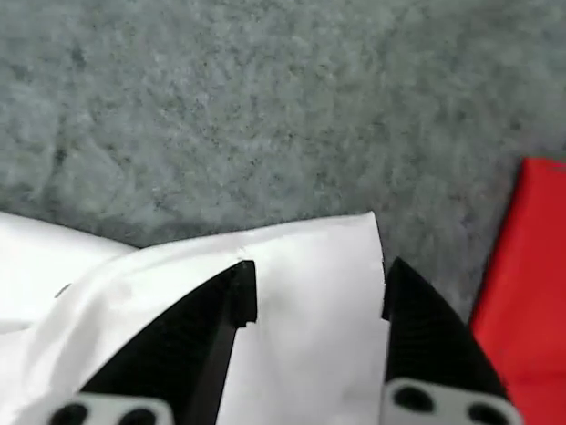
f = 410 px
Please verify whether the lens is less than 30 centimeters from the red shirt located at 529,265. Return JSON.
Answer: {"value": true}
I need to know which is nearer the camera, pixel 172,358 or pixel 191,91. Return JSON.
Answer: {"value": "pixel 172,358"}
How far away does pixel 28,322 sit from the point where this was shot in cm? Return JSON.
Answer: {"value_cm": 17.2}
